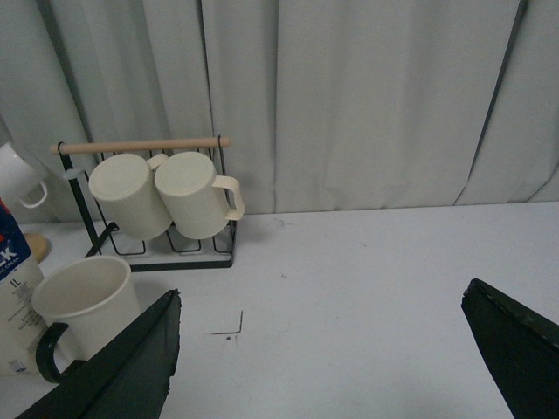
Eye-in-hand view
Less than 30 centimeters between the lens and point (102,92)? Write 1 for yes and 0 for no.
0
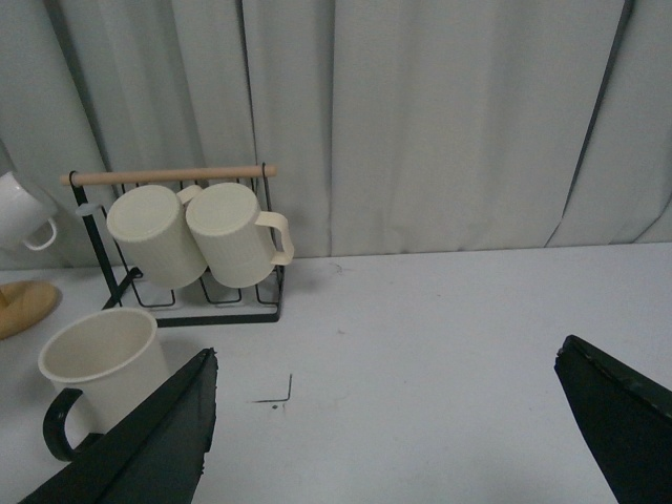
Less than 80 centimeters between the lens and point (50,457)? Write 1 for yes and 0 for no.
1
